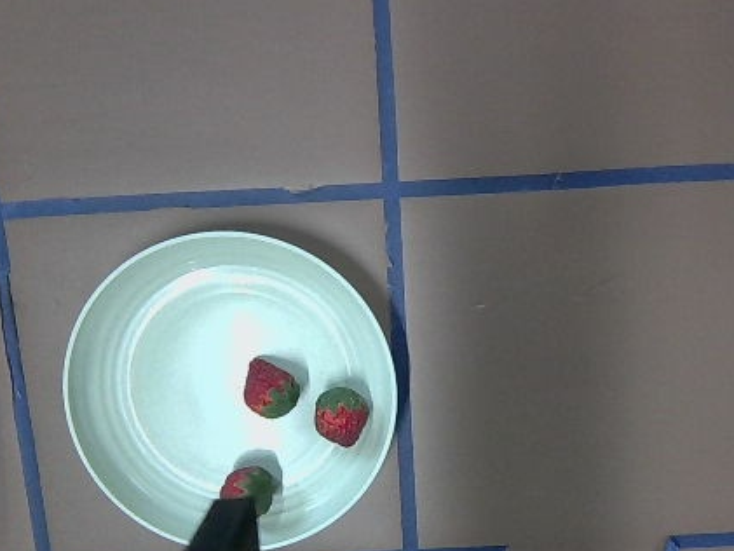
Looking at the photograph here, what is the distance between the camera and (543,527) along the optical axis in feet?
1.674

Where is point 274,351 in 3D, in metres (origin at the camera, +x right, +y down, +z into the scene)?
(-0.056, 0.047, 0.504)

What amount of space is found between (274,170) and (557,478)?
25.9cm

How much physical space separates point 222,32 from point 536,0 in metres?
0.181

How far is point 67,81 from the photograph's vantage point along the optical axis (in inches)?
19.61

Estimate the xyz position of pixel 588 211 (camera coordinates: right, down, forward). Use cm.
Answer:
(13.3, -3.8, 48.2)

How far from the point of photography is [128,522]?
53.3 centimetres

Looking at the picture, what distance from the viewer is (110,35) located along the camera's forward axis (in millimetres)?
492

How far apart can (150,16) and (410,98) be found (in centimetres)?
15.5

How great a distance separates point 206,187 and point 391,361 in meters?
0.151

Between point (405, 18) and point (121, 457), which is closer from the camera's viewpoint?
point (405, 18)

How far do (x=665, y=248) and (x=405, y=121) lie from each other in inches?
6.84

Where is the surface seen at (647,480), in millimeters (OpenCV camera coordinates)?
(178, 130, 500)

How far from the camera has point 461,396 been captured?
50.4 cm

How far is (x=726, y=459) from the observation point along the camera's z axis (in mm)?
494

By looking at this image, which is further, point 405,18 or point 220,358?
point 220,358

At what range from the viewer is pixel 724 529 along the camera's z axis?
50.1 centimetres

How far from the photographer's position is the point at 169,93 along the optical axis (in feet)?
1.620

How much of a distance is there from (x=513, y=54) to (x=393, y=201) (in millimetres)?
110

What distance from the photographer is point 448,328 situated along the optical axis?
19.63 inches

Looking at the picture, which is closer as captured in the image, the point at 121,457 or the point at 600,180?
the point at 600,180
